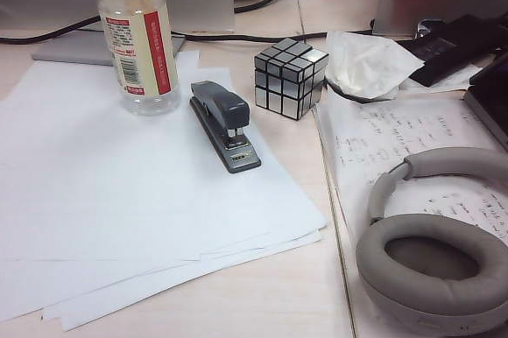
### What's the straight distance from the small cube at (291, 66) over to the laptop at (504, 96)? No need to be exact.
approx. 24 cm

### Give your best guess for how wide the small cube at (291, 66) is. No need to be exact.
approx. 8 cm

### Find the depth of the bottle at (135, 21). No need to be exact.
approx. 37 cm

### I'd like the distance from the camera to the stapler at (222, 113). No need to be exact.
approx. 36 cm

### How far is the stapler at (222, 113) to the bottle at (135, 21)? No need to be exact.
approx. 12 cm

